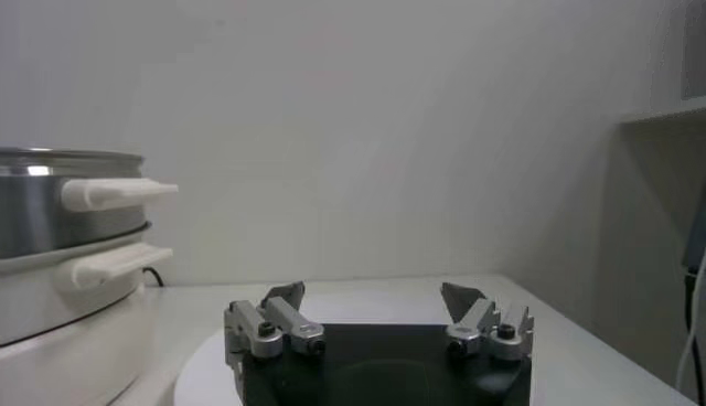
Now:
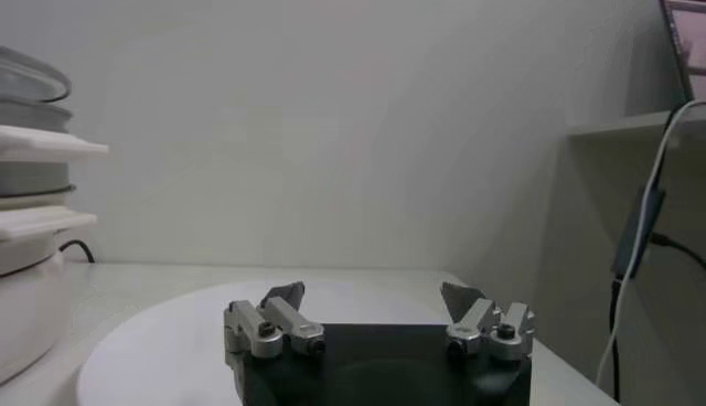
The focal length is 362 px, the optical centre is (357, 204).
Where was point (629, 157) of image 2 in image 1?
[690, 140]
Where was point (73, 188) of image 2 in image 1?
[149, 224]
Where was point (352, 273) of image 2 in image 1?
[403, 282]
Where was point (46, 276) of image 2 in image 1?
[135, 306]
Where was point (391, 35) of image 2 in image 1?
[422, 45]
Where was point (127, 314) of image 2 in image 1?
[199, 336]
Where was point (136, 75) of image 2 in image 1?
[187, 112]
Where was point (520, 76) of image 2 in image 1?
[559, 70]
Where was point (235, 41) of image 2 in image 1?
[274, 69]
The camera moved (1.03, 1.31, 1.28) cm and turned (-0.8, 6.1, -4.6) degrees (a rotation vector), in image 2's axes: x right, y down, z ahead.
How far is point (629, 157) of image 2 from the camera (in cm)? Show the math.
In image 1: (690, 140)
Lens distortion: small
With the camera's turn undone = (690, 140) rotated by (0.8, -6.1, 4.6) degrees = (629, 164)
Parallax in y = 164 - 157 = 7 px, too small to triangulate
Depth ≈ 71.2 cm
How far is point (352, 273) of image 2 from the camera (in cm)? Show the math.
In image 1: (403, 282)
Lens distortion: small
With the camera's turn undone = (403, 282) rotated by (0.8, -6.1, 4.6) degrees = (358, 278)
Parallax in x = 358 - 352 = 6 px, too small to triangulate
Depth ≈ 63.5 cm
